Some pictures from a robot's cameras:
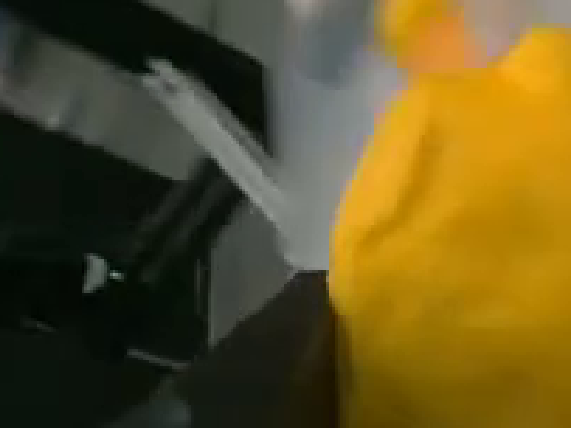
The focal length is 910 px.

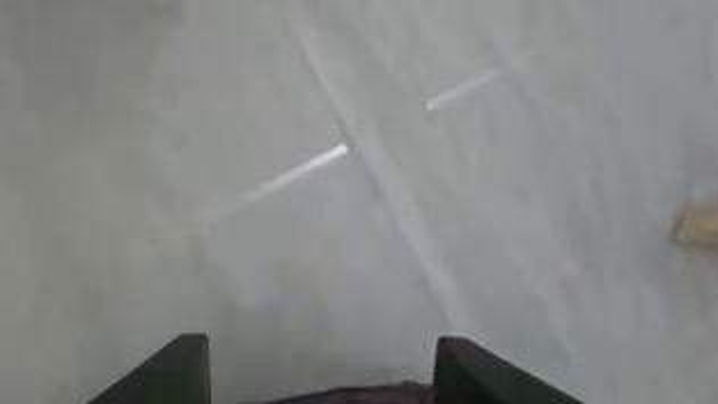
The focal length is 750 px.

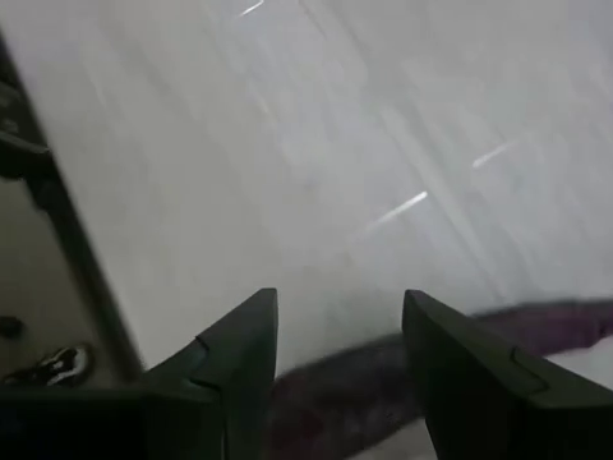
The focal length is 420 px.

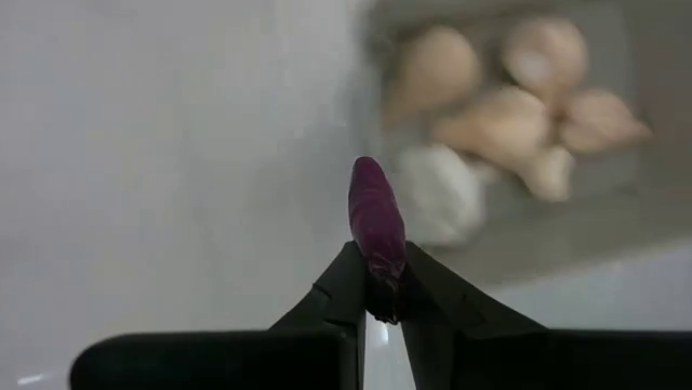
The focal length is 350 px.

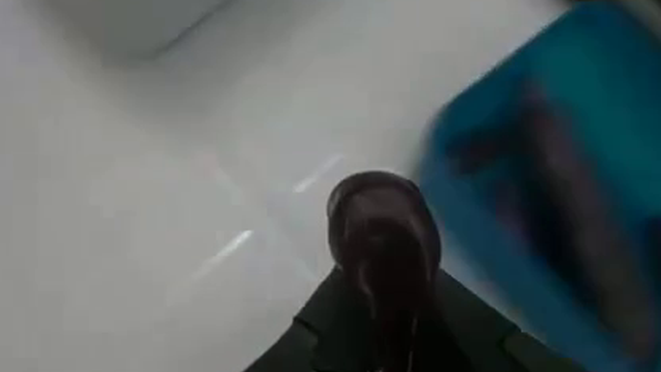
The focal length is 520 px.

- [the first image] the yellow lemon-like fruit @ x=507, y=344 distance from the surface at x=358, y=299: 1.5 centimetres
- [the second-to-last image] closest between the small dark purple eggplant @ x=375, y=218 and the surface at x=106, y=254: the small dark purple eggplant @ x=375, y=218
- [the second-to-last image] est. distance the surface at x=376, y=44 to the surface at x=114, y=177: 17.9 centimetres
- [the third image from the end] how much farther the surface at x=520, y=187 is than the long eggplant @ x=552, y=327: 3.8 centimetres
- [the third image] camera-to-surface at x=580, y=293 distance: 18.6 centimetres
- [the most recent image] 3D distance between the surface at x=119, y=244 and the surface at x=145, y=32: 10.8 centimetres
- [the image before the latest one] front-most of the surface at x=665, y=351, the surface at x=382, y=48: the surface at x=665, y=351
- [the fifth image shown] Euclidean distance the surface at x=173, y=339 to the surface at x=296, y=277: 6.3 centimetres
